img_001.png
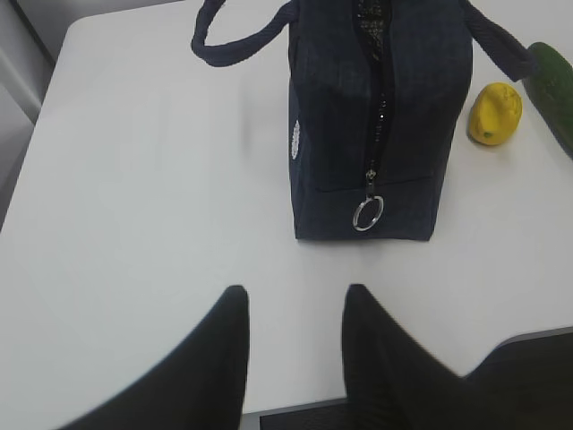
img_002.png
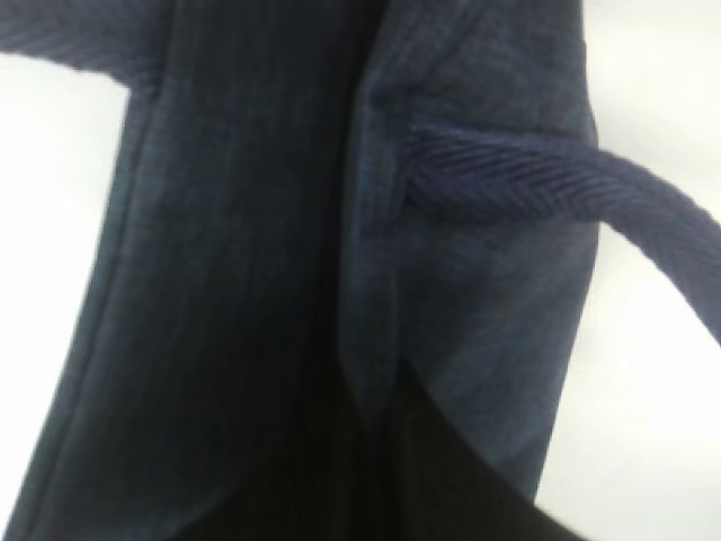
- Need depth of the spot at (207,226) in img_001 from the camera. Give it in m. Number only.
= 0.436
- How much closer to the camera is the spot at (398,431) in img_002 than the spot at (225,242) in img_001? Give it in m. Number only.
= 0.335
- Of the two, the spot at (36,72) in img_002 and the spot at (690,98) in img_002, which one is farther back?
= spot at (36,72) in img_002
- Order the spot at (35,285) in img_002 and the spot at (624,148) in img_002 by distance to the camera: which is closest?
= spot at (624,148) in img_002
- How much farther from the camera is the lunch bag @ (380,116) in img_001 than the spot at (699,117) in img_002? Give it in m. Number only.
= 0.055
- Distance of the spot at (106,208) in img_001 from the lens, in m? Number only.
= 0.463
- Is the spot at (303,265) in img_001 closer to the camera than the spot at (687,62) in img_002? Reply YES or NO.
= NO
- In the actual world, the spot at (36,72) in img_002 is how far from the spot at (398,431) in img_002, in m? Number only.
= 0.279
